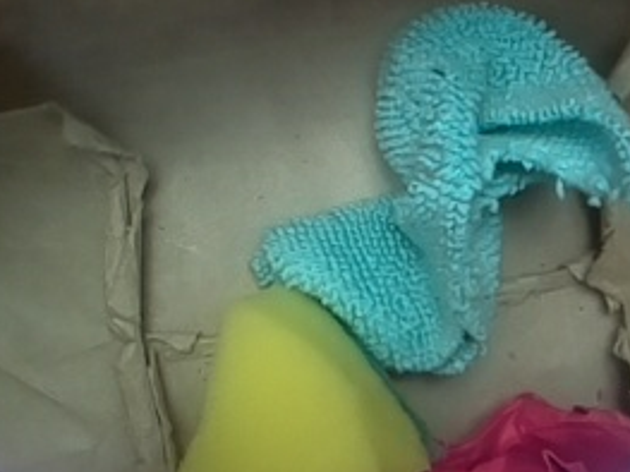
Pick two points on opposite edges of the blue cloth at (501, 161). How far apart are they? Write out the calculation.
Actual size ≈ 7.0 cm
Endpoints: (372, 353), (577, 51)
Size in pixels = √((577 − 372)² + (353 − 51)²) = 365 px
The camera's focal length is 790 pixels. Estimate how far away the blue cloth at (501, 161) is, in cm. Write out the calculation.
Depth = focal length × actual size ÷ size in pixels = 790 × 7.0 ÷ 365 = 15.2 cm
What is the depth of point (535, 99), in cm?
14.2
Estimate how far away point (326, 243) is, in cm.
16.2
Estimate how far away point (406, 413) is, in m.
0.149
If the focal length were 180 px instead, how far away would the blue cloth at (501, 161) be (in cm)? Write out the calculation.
Depth = focal length × actual size ÷ size in pixels = 180 × 7.0 ÷ 365 = 3.5 cm
